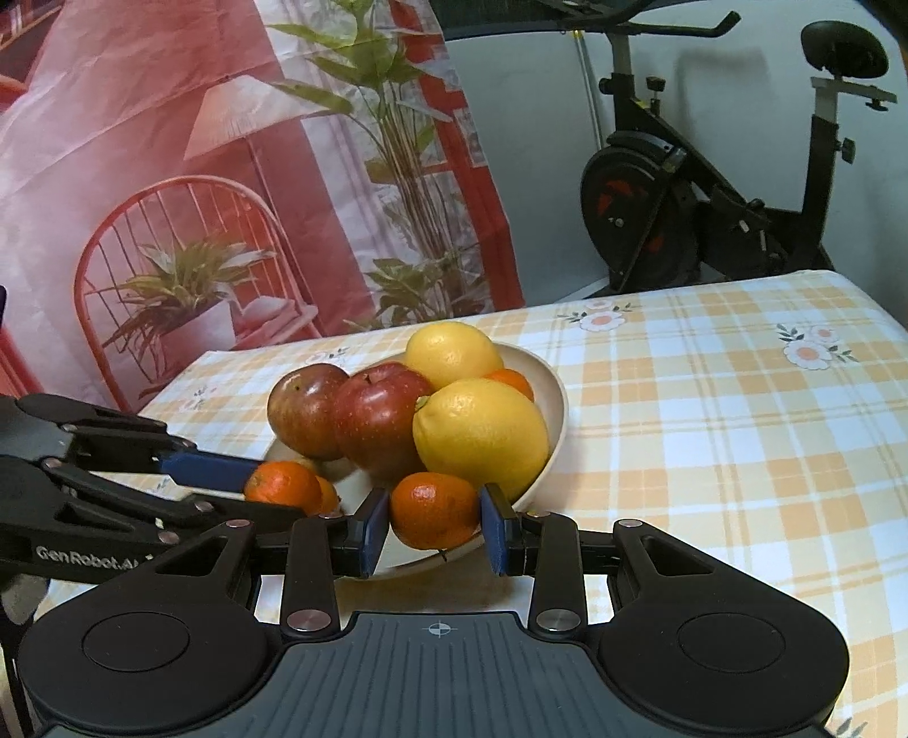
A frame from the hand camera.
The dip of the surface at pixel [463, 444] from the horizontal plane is 51 degrees.
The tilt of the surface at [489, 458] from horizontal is 66 degrees.
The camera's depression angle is 29 degrees.
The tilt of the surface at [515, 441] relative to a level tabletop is 60 degrees.
